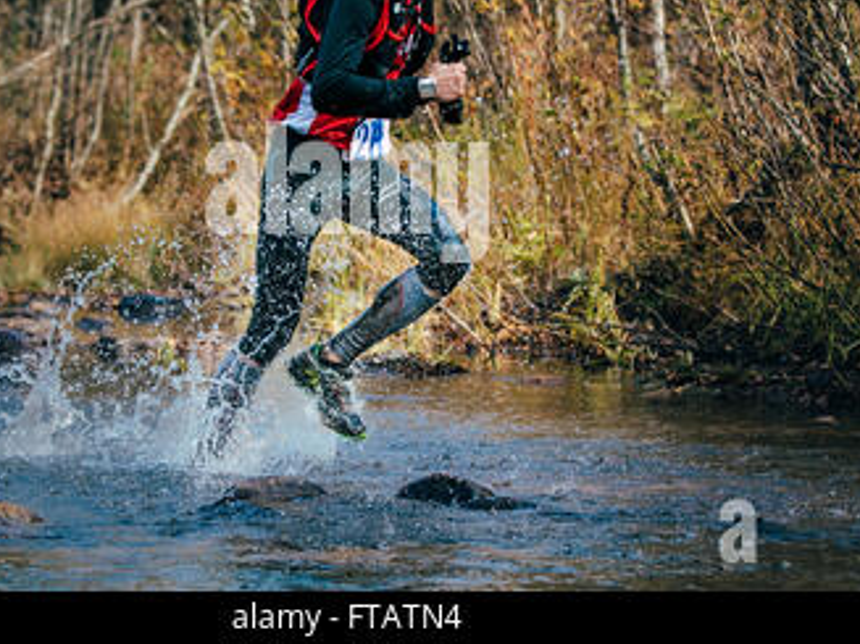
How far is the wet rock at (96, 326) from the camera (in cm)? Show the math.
Endpoints: (76, 325), (112, 329)
True size: about 23.0 cm
Size in the image = sqrt((112 - 76)^2 + (329 - 325)^2) = 36 px
Focal length: about 1980 px
Depth = focal length * true size / size in the image = 1980 * 23.0 / 36 = 1265.0 cm
